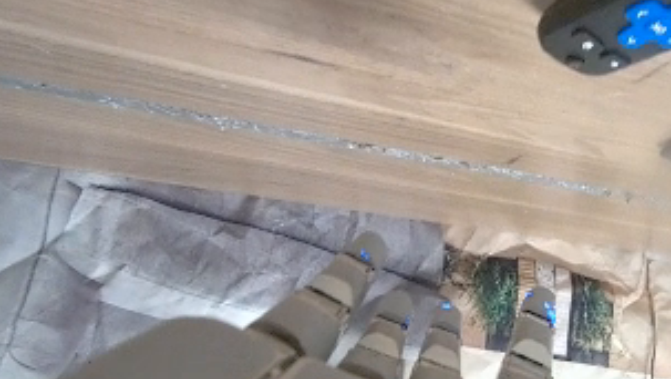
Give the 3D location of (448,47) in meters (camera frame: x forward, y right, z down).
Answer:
(0.234, 0.053, -0.060)

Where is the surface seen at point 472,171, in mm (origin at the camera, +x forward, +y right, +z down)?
(414, 117, -15)

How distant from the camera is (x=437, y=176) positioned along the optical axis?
444 mm

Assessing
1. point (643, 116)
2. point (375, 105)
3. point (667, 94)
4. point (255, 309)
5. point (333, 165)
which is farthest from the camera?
point (255, 309)

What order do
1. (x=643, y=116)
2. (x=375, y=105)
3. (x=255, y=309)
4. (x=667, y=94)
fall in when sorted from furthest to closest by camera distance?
(x=255, y=309), (x=375, y=105), (x=643, y=116), (x=667, y=94)

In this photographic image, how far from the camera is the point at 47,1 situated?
0.271 m

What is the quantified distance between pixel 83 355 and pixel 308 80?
43.3 cm

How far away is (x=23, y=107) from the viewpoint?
436mm

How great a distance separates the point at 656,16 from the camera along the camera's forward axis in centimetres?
14.4

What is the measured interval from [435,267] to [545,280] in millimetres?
168

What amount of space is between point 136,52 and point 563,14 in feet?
0.725

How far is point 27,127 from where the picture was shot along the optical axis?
0.490 m

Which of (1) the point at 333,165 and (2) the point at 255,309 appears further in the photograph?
(2) the point at 255,309

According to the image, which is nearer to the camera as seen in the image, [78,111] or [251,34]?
[251,34]

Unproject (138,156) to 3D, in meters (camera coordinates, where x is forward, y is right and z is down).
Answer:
(0.526, -0.166, -0.022)

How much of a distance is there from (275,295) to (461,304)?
0.767 feet

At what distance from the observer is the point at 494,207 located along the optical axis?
0.536 meters

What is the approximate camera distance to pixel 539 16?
197mm

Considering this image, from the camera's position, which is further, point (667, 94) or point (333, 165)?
point (333, 165)

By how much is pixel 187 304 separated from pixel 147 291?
0.040 m

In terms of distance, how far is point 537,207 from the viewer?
0.509 m

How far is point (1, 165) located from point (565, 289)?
666 millimetres

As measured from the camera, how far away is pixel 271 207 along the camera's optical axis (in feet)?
2.137
